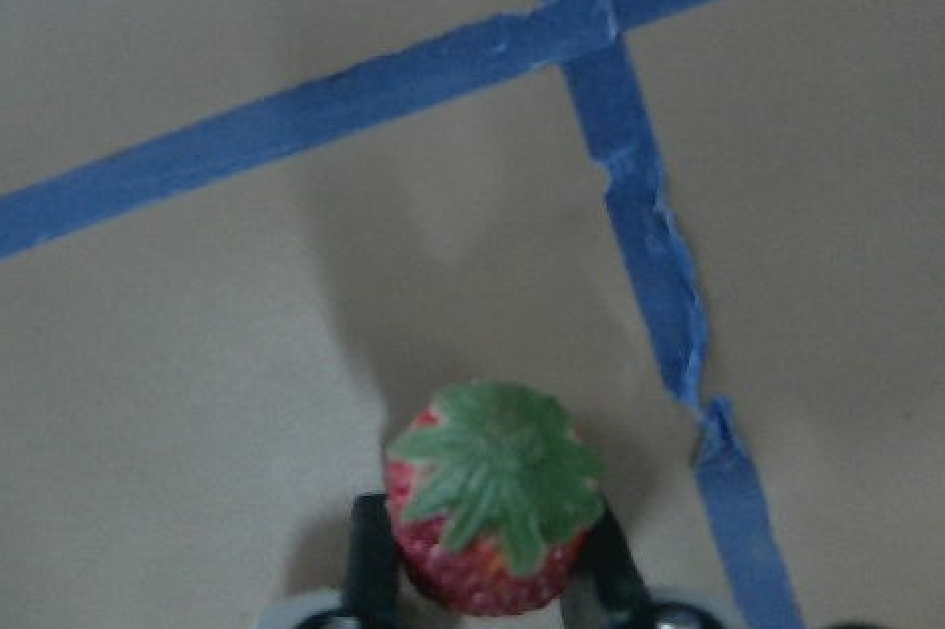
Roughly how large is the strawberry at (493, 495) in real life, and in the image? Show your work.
Real size ≈ 3.2 cm
Edges: (493, 383), (493, 614)
Apparent size = 614 - 383 = 231 px
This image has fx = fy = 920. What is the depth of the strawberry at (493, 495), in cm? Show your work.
Distance from the camera = focal length × real size / apparent size = 920 × 3.2 / 231 = 12.7 cm
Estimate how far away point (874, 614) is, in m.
0.15
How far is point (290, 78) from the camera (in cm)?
14.6
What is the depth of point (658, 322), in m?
0.15
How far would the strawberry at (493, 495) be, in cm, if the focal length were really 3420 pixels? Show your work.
Distance from the camera = focal length × real size / apparent size = 3420 × 3.2 / 231 = 47.4 cm
